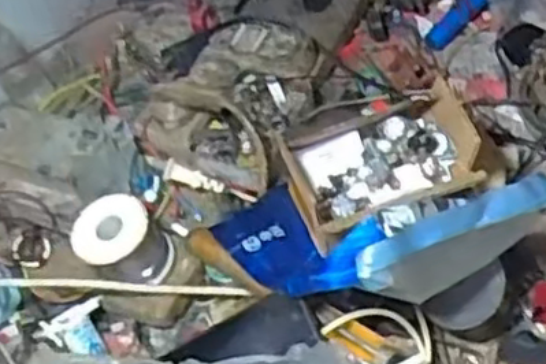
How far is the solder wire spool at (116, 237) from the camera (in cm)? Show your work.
Edges: (70, 243), (173, 243)
True span ~ 7.0 cm
Span in pixels = 173 - 70 = 103 px
Focal length ~ 870 px
Distance = focal length * true span / span in pixels = 870 * 7.0 / 103 = 59.1 cm
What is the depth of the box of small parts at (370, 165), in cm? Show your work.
Edges: (291, 197), (472, 118)
True span ~ 13.3 cm
Span in pixels = sqrt((472 - 291)**2 + (197 - 118)**2) = 197 px
Distance = focal length * true span / span in pixels = 870 * 13.3 / 197 = 58.7 cm
